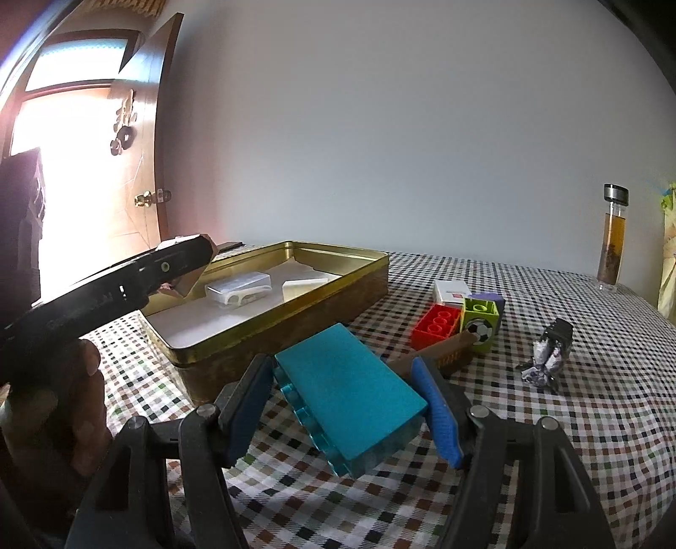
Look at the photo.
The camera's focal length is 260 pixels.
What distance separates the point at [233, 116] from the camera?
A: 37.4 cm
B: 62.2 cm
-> B
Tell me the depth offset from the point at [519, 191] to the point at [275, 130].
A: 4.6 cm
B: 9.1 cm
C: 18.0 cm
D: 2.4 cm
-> C
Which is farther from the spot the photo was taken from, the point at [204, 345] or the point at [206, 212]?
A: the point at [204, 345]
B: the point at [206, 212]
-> B
